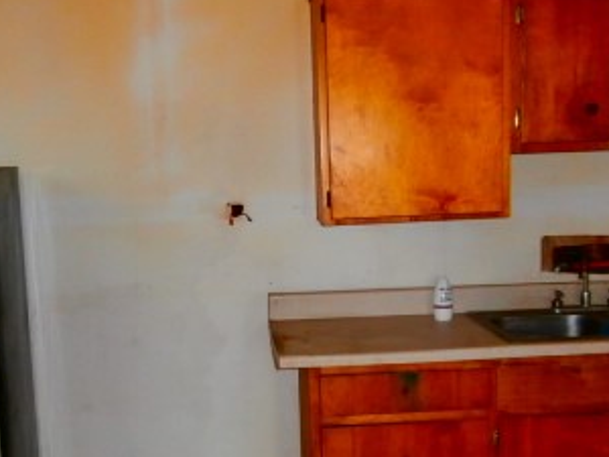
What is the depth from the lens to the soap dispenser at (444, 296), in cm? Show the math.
Edges: (442, 276), (442, 322)
Physical size parallel to the image plane: about 16.5 cm
Size in the image = 322 - 276 = 46 px
Focal length: about 900 px
Depth = focal length * physical size / size in the image = 900 * 16.5 / 46 = 322.8 cm
